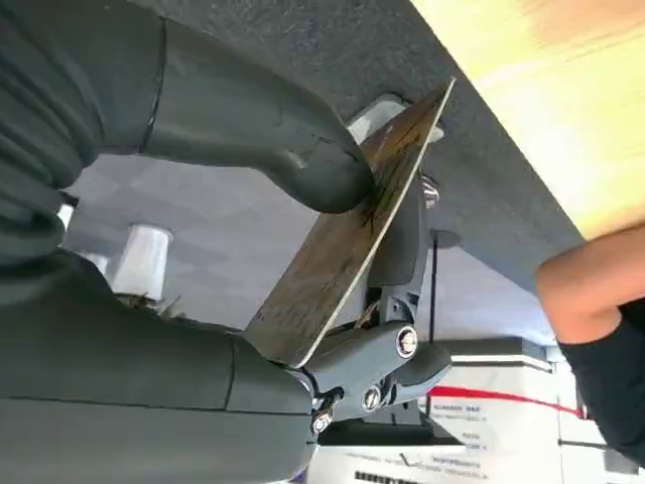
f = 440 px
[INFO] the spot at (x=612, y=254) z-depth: 48.6 cm
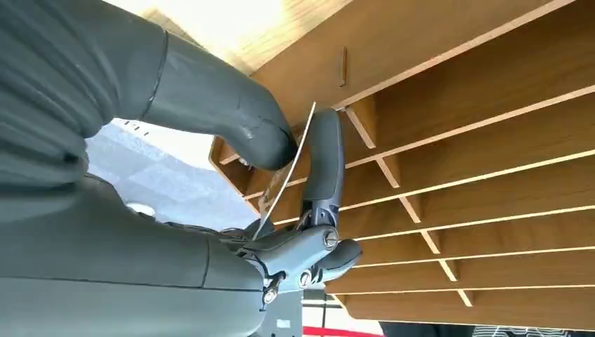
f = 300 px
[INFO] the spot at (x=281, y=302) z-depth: 128.6 cm
